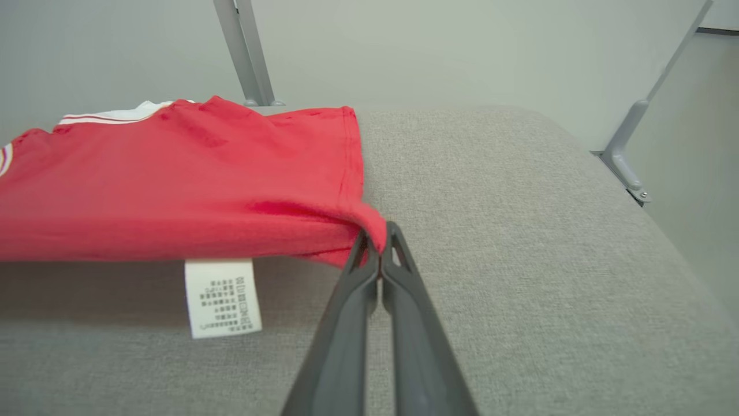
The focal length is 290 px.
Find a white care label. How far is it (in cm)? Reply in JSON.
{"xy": [223, 298], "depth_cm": 10.4}
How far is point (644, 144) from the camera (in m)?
0.77
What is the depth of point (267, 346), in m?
0.18
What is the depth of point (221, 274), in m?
0.11
